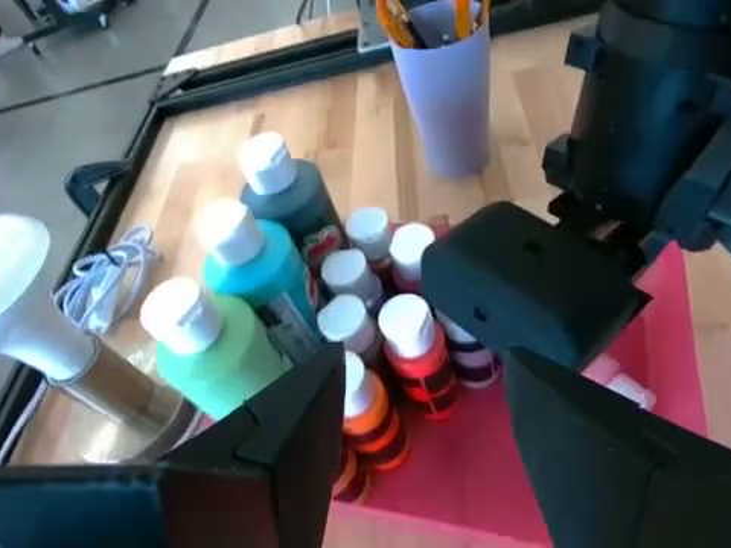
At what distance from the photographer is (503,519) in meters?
0.270

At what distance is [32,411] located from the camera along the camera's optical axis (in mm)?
411

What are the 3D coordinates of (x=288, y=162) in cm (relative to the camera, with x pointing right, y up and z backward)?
(-4.2, 6.1, -27.0)

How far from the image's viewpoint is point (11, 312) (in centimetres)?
24.9

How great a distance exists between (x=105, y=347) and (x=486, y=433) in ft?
0.849

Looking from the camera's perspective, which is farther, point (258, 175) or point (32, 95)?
point (32, 95)

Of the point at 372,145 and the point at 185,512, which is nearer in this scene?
the point at 185,512

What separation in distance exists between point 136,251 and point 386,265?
28.2 centimetres

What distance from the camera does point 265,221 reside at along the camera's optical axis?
0.881 ft

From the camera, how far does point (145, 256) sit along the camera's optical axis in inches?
18.41

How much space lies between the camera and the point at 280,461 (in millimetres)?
62

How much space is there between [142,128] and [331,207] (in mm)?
465

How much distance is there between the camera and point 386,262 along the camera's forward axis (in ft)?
1.005

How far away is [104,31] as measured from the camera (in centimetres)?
367.8

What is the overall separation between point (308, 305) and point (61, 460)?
25.7 centimetres

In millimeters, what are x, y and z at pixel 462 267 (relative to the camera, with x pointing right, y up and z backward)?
(30, 2, -154)

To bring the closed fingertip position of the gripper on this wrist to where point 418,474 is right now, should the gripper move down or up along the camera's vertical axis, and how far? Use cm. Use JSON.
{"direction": "down", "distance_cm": 10.2}

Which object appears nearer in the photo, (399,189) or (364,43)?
(399,189)

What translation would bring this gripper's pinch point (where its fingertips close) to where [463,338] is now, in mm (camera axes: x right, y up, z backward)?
(41, -16, -165)

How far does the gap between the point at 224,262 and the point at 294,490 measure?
0.612 feet

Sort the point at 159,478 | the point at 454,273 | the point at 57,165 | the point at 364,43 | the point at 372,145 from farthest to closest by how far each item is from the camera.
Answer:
the point at 57,165, the point at 364,43, the point at 372,145, the point at 454,273, the point at 159,478

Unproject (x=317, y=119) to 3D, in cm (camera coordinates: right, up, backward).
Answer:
(-5.5, 17.9, -57.6)

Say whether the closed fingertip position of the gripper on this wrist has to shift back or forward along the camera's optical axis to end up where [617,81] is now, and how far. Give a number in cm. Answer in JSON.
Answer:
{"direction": "forward", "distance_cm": 3.9}

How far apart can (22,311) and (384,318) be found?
185 millimetres

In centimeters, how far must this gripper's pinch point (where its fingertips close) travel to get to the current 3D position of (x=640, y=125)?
10.5

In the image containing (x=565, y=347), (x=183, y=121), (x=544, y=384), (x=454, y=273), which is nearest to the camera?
(x=544, y=384)

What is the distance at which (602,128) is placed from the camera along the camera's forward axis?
0.528ft
